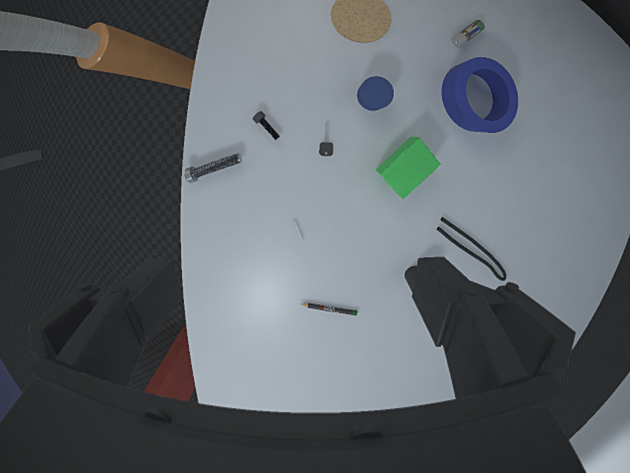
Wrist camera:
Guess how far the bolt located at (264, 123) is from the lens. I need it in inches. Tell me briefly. Measured from the camera, the bolt located at (264, 123) is 14.4 in away.
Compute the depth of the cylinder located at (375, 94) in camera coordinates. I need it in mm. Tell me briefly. Measured from the camera, the cylinder located at (375, 94) is 322 mm away.
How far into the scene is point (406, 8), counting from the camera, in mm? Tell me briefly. Point (406, 8) sits 302 mm from the camera.
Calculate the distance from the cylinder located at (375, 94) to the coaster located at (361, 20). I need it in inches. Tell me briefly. distance from the cylinder located at (375, 94) to the coaster located at (361, 20) is roughly 4.9 in
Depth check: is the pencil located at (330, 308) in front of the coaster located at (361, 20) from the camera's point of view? No
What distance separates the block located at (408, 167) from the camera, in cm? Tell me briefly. The camera is separated from the block located at (408, 167) by 35.4 cm.
